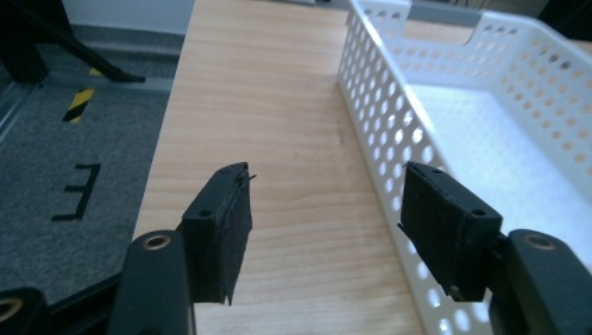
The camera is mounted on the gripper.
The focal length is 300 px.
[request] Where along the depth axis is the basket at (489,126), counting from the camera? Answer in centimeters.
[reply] About 31.7 centimeters.
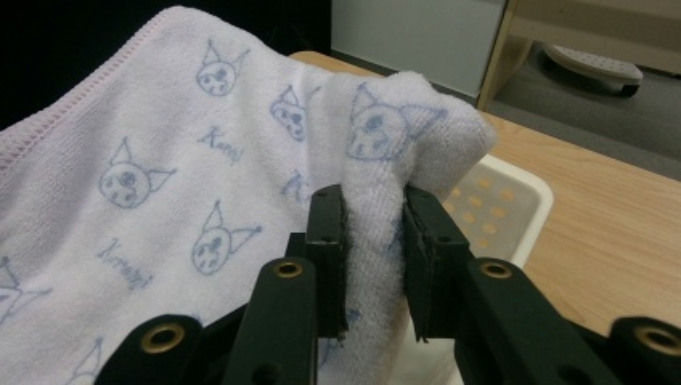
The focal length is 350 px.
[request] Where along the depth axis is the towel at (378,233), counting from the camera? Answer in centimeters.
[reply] About 8.7 centimeters.
